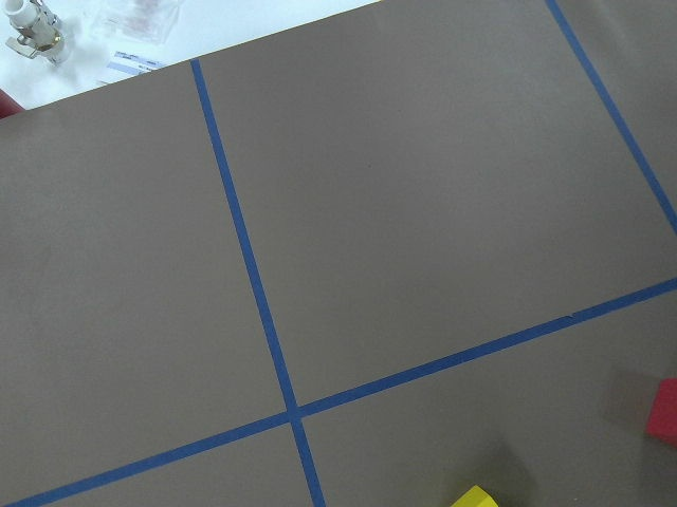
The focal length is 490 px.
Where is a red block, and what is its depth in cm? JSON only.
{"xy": [661, 427], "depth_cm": 41.5}
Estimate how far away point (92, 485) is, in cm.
44.3
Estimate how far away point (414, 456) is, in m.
0.43
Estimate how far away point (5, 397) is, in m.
0.47
